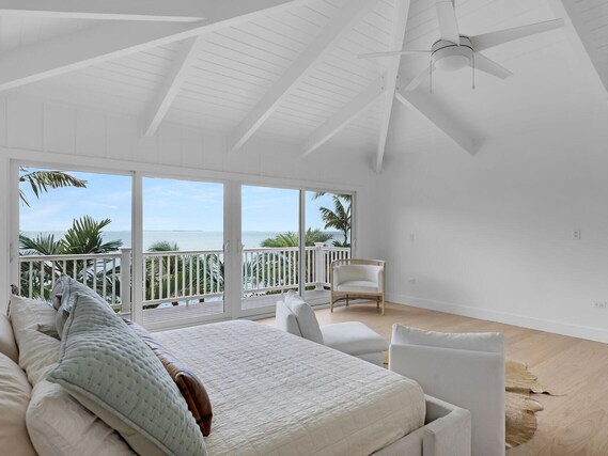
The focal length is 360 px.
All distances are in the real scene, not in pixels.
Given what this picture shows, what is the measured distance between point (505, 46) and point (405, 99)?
1.12m

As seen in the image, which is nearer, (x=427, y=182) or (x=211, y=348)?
(x=211, y=348)

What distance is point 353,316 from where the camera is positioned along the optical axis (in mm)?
5157

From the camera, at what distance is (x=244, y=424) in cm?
129

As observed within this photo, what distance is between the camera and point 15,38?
2.80m

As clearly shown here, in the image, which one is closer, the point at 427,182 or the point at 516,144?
the point at 516,144

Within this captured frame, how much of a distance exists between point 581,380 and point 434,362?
2.11m

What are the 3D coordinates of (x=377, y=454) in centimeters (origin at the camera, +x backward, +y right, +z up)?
(-136, 28, -86)

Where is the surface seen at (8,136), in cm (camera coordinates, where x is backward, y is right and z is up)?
(-341, -273, 85)

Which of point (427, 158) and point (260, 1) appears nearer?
point (260, 1)

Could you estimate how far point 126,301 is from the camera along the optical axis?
430 centimetres

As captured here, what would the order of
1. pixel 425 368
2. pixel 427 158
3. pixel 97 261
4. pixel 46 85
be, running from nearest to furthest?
pixel 425 368 < pixel 46 85 < pixel 97 261 < pixel 427 158

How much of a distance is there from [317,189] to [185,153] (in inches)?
82.9

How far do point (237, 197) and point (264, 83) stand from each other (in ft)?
5.05

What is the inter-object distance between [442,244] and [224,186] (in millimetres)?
3399

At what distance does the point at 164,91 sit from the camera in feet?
11.9

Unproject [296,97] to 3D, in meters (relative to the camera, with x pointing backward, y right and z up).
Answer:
(-4.44, -0.09, 1.62)

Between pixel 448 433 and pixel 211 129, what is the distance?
4.17 metres

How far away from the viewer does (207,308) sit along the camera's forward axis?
5339mm

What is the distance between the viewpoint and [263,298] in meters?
6.09

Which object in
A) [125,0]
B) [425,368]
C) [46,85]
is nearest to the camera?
[425,368]

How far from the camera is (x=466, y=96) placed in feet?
14.4

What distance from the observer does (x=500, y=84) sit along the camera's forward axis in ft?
13.2
